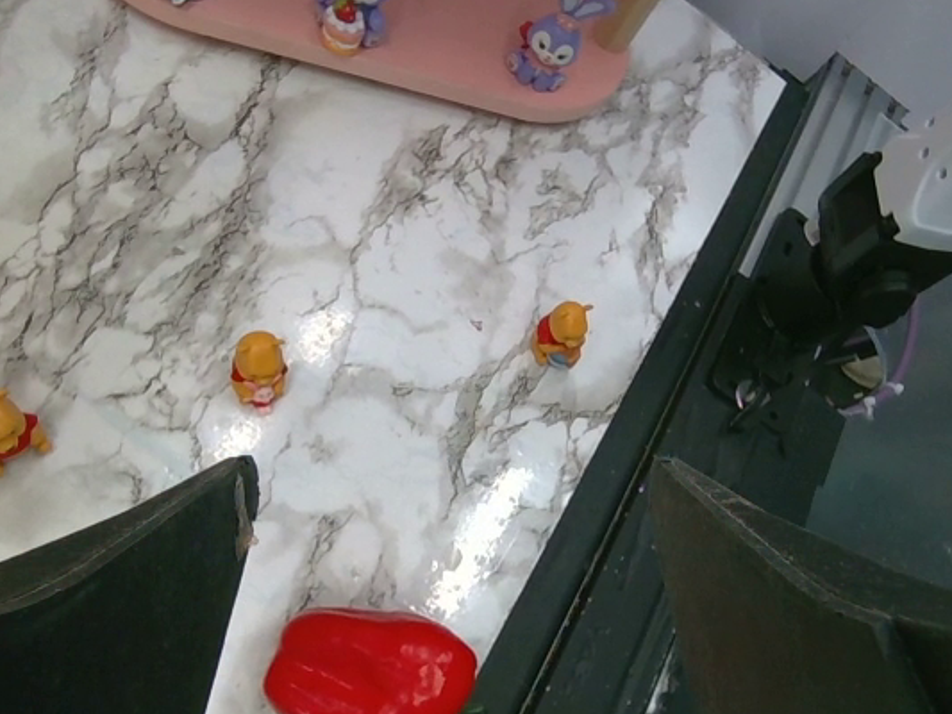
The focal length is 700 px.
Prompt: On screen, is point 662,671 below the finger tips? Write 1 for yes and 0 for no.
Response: 1.

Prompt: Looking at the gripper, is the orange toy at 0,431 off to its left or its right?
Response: left

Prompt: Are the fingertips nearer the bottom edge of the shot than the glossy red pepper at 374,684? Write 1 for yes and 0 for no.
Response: 0.

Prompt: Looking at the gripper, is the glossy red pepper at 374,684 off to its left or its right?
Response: left

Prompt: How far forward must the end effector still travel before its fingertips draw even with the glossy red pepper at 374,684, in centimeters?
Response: Approximately 1.4 centimeters.

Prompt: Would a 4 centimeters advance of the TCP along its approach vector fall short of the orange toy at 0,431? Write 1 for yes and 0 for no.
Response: 1

